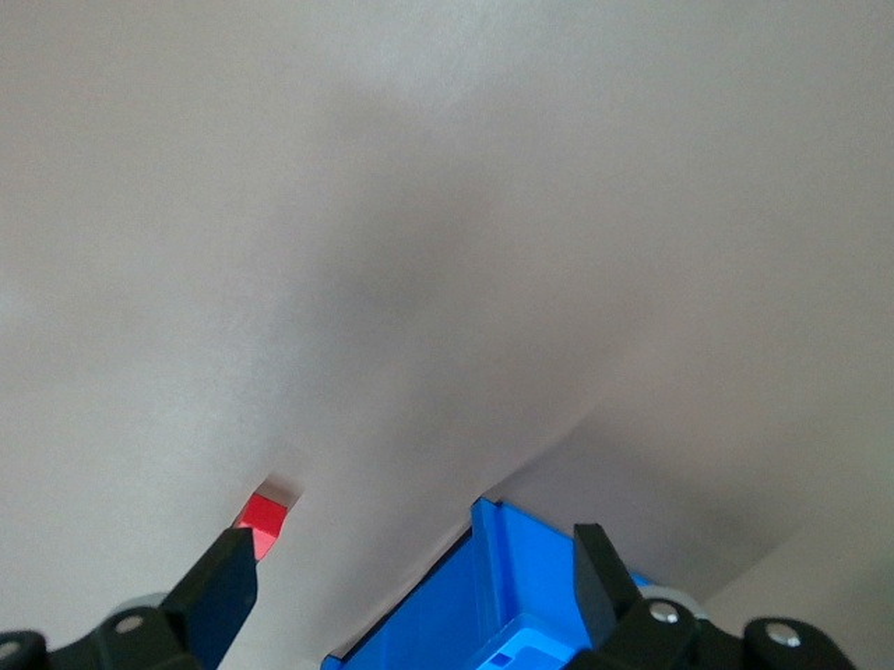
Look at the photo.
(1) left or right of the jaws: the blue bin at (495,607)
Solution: Right
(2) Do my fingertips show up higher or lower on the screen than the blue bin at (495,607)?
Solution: Higher
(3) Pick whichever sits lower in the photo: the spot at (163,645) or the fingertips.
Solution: The spot at (163,645)
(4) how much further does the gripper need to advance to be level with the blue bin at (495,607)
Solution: 21.0 centimetres
